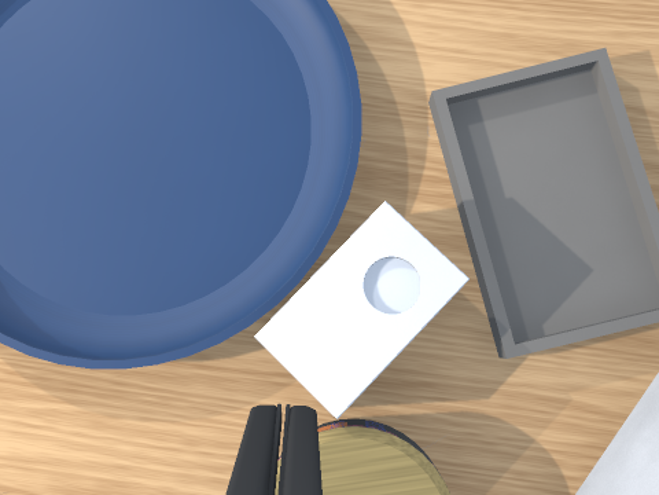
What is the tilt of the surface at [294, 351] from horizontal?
0 deg.

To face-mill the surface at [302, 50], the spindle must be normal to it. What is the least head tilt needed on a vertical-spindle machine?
23 deg.

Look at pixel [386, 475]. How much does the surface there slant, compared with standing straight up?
90 deg.

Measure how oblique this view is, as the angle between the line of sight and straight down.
8 deg.

